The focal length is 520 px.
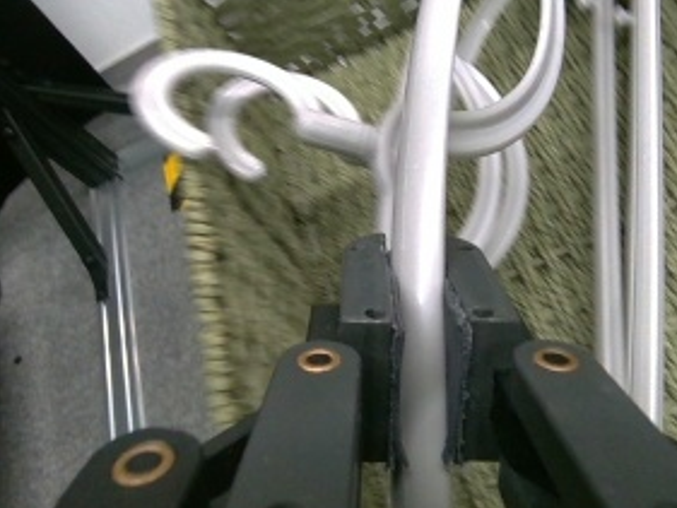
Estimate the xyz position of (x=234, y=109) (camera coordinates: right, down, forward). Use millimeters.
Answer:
(-40, -57, 205)

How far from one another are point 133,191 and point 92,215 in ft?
0.37

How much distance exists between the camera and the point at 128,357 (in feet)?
3.40

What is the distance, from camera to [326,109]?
22.1 cm

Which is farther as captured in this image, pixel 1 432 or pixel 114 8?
pixel 114 8

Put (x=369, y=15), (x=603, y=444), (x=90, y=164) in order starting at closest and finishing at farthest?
(x=603, y=444), (x=369, y=15), (x=90, y=164)

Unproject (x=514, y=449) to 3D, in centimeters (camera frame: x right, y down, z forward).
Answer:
(2.5, 2.8, 7.4)

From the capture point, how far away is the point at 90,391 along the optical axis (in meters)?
1.04

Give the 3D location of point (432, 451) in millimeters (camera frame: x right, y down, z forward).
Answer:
(15, 32, 84)

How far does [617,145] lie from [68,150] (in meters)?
1.20

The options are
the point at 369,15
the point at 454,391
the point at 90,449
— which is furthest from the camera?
the point at 90,449

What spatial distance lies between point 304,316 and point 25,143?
3.546ft

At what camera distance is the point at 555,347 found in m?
0.07

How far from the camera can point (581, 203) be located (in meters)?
0.24

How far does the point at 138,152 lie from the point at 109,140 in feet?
0.23

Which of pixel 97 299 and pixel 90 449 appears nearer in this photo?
pixel 90 449

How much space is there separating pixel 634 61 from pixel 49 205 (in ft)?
3.81

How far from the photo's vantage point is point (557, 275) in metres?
0.23

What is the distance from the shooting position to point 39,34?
1.06 metres

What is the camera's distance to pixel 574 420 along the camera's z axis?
0.199 ft

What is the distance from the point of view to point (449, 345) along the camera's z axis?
8.5cm

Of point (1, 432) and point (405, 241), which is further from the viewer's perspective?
point (1, 432)

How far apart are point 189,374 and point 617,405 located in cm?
98.5
